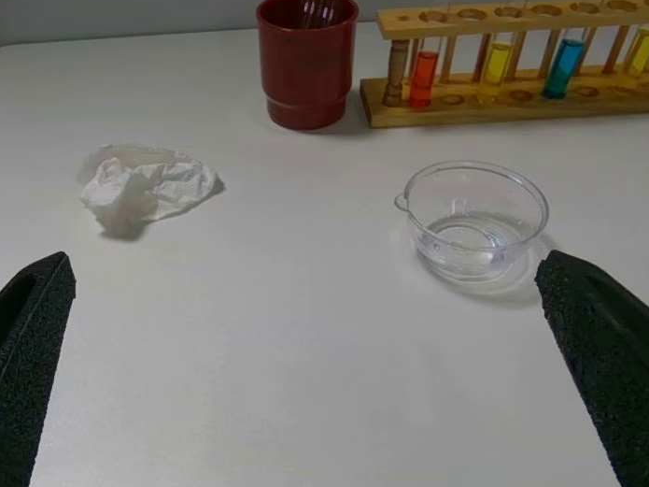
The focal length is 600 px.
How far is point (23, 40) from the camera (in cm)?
68.0
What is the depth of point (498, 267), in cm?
38.6
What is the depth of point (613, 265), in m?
0.38
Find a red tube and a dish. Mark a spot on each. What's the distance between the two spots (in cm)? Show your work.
Red tube: at (423, 77), depth ≈ 49.1 cm
Dish: at (473, 219), depth ≈ 41.7 cm
Difference in the image plane ≈ 12.6 cm
Depth difference = 49.1 - 41.7 = 7.4 cm
Total distance = sqrt(difference in the image plane^2 + depth difference^2) = sqrt(12.6^2 + 7.4^2) = 14.6 cm
